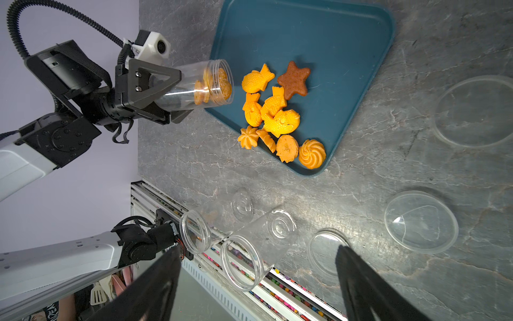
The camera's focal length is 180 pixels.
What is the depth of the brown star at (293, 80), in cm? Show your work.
True span ≈ 4.4 cm
Edge pixels: (277, 78), (305, 83)
Span in the image = √((305 − 277)² + (83 − 78)²) = 28 px
Distance = focal length × true span ÷ span in the image = 180 × 4.4 ÷ 28 = 28.3 cm
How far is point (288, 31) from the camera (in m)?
0.288
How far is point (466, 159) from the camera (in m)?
0.188
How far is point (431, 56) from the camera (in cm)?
19.7
